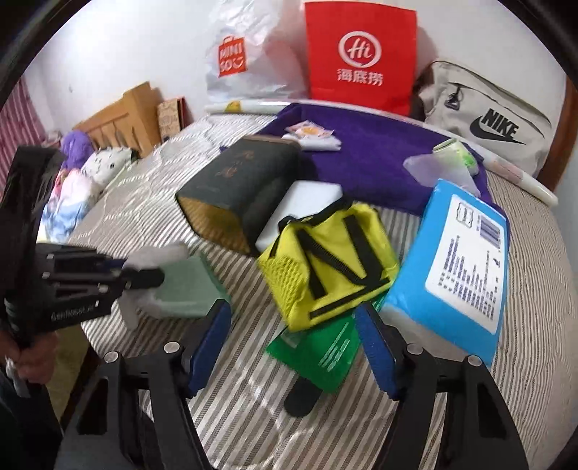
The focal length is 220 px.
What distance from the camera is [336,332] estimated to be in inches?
5.91

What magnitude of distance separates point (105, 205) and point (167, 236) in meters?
0.217

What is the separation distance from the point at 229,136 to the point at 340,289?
0.373 metres

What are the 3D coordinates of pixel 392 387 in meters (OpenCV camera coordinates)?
(0.034, 0.050, 0.061)

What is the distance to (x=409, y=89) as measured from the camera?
12.76 inches

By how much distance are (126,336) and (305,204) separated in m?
0.221

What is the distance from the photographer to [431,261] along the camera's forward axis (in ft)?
0.417

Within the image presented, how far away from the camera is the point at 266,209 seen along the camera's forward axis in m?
0.193

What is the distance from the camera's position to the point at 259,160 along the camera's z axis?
7.74 inches

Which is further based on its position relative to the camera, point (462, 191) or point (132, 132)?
point (132, 132)

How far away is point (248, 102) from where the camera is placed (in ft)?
1.376

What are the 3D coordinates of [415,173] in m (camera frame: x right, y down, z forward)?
(0.167, -0.099, 0.261)

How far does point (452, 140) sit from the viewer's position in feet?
0.835

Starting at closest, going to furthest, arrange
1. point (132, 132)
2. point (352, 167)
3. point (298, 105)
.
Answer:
point (352, 167)
point (298, 105)
point (132, 132)

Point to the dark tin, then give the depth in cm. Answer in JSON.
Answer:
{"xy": [242, 181], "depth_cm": 17.7}

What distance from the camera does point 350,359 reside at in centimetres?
14.1

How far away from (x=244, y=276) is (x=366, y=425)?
16.2 centimetres

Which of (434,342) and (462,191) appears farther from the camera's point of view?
(462,191)
